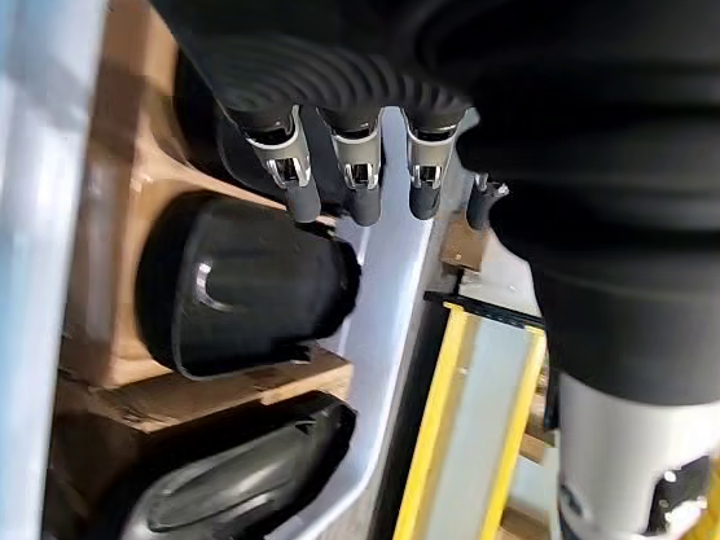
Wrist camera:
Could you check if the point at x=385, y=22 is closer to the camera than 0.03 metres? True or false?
false
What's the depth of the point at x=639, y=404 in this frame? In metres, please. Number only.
0.057
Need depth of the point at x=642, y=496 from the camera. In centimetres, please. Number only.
6.2
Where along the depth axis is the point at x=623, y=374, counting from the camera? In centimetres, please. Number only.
5.7
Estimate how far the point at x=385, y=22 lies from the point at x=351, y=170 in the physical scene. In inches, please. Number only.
4.0
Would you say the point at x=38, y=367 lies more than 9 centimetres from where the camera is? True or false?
true
